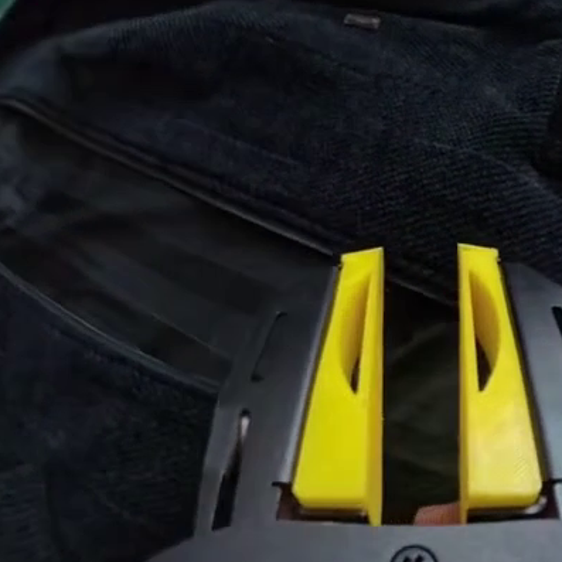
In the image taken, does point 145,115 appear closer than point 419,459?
No

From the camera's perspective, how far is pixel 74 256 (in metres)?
0.261

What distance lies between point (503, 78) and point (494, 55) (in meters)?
0.025

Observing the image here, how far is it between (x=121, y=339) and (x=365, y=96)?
0.661 feet

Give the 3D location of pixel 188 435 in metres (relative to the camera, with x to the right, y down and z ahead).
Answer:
(-0.048, 0.072, 0.188)

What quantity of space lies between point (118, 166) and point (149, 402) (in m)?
0.156

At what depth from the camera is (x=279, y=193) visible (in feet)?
0.711

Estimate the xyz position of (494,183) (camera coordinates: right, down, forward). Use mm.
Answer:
(106, -51, 177)

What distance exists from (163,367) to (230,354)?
36 mm

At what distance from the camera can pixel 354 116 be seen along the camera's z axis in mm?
219

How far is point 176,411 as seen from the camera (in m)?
0.193

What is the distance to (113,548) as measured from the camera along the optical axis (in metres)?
0.182

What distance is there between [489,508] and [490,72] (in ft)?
0.822

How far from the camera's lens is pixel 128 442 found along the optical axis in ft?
0.650

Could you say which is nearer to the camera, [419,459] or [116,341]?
[419,459]

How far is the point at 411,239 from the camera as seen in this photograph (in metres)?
0.183

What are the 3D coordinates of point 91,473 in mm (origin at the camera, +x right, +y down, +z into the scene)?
(-110, 101, 200)

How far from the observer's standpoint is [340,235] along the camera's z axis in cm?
19.5

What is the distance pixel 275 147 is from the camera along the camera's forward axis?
22.8cm

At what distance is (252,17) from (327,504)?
12.51 inches

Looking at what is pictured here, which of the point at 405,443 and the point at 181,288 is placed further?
the point at 181,288
